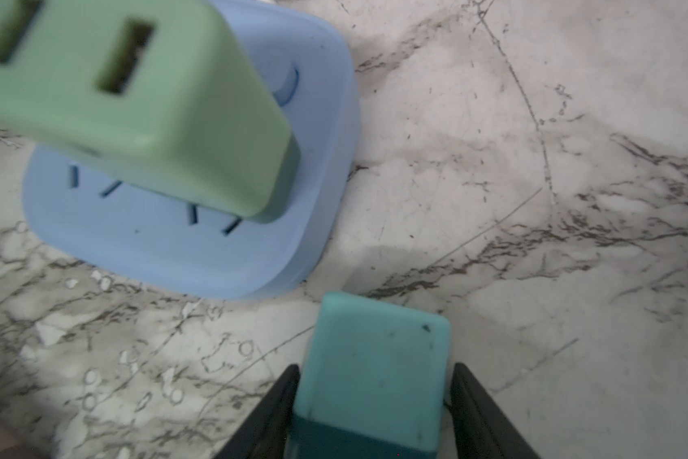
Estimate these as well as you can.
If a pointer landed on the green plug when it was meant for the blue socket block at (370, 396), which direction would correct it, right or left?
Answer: right
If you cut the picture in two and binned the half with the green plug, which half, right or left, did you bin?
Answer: left
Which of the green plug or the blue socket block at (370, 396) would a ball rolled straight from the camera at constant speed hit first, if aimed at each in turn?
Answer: the green plug
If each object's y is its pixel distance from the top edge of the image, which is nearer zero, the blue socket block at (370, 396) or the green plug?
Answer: the green plug
